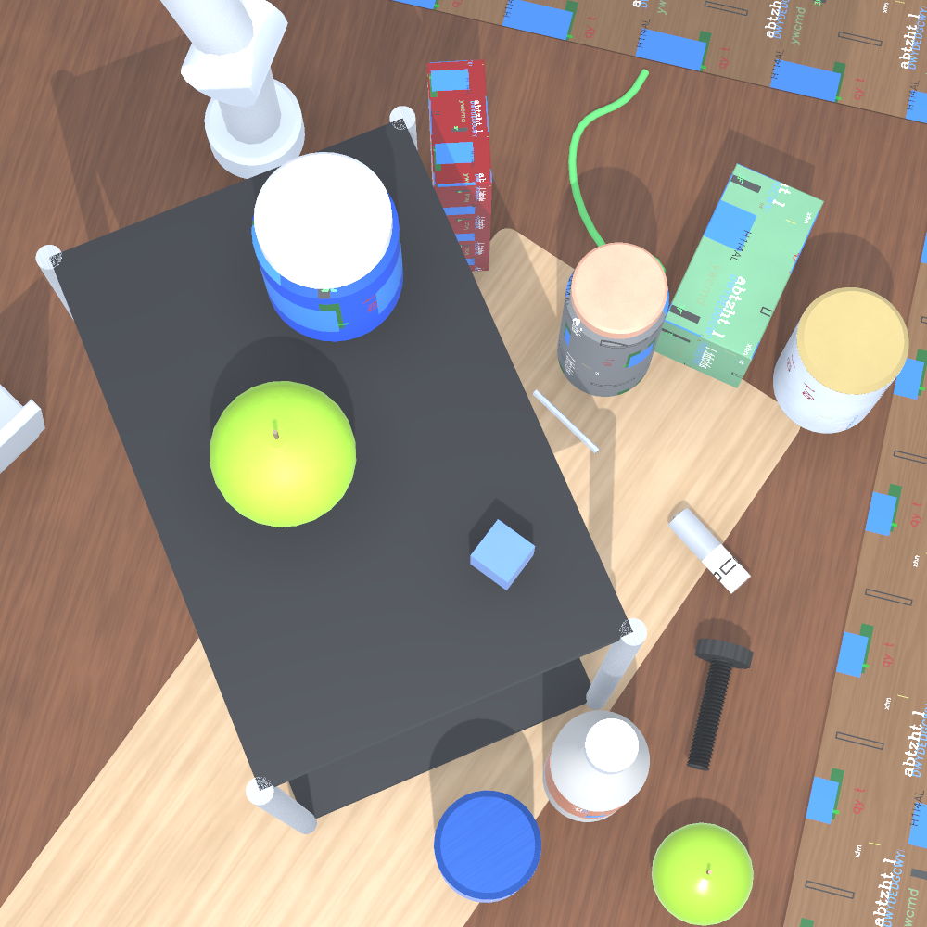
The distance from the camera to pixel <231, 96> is 1.28 meters.
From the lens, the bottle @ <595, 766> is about 1.08 meters away.
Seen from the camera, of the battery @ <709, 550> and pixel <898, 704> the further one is pixel <898, 704>.
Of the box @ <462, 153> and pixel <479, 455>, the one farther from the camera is the box @ <462, 153>.
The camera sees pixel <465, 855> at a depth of 1.18 meters.
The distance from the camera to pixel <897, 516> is 2.20 meters.
